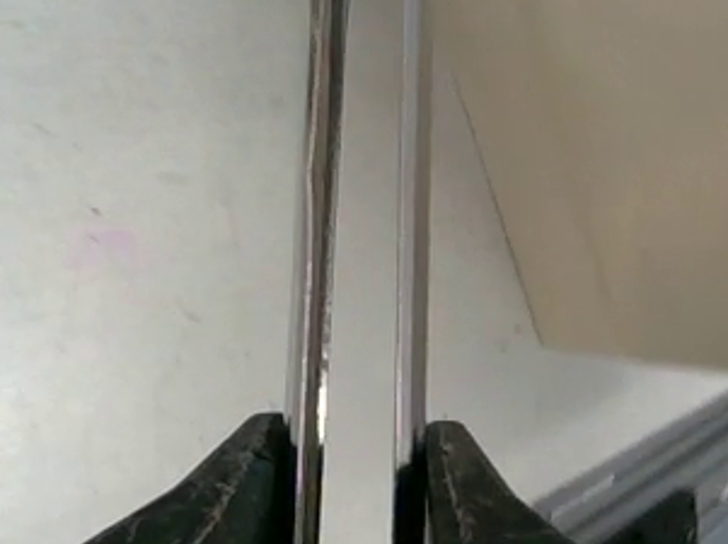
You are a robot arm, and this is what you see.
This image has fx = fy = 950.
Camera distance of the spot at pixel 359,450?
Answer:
About 45 centimeters from the camera.
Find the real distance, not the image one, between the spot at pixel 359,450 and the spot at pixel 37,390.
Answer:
About 17 centimeters apart.
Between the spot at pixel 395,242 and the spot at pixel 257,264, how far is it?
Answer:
9 centimeters
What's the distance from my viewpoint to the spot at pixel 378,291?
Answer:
Somewhere near 45 centimeters.
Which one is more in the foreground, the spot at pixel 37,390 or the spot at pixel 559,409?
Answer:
The spot at pixel 37,390 is closer to the camera.
